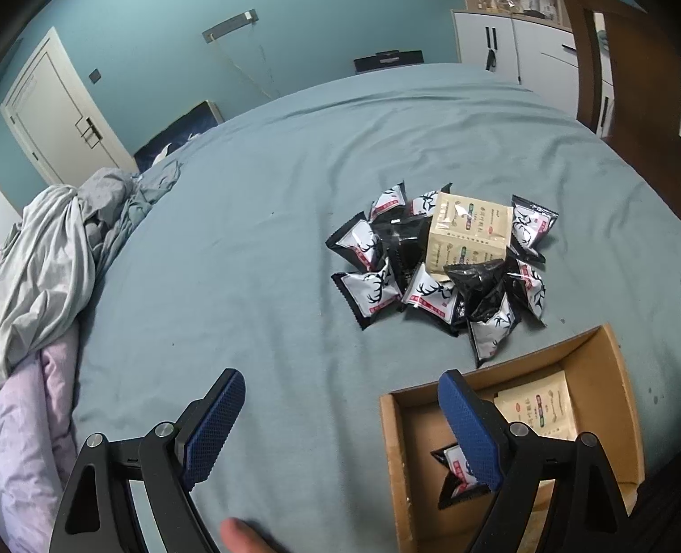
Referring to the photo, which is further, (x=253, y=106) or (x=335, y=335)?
(x=253, y=106)

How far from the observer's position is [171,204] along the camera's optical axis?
22.39 inches

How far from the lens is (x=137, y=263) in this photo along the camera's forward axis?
0.463m

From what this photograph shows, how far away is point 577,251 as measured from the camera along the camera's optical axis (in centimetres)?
22.7

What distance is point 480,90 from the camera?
0.503 m

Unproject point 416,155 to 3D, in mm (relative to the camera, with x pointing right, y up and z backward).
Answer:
(119, 192, -393)

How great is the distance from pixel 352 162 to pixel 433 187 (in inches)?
5.84

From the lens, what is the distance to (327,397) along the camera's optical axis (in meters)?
0.220

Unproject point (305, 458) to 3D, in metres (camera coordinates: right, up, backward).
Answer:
(-0.030, -0.150, -0.192)

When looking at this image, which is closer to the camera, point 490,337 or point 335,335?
point 490,337

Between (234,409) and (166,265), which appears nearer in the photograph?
(234,409)

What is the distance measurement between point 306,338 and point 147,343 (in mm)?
259

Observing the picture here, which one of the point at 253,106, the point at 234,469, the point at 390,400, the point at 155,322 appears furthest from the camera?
the point at 253,106

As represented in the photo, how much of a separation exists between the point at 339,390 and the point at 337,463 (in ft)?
0.208

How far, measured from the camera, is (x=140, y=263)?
18.06 inches

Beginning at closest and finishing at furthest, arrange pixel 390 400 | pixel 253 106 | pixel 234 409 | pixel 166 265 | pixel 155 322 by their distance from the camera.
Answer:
pixel 234 409, pixel 390 400, pixel 155 322, pixel 166 265, pixel 253 106

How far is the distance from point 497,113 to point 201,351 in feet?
2.136

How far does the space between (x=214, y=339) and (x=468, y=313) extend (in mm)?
268

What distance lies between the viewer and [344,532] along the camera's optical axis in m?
0.146

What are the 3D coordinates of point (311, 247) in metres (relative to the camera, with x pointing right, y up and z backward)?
(-0.034, 0.035, -0.330)

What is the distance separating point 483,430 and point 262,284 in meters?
0.289

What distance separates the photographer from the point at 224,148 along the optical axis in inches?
26.41

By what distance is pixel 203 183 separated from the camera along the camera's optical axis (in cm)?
56.8
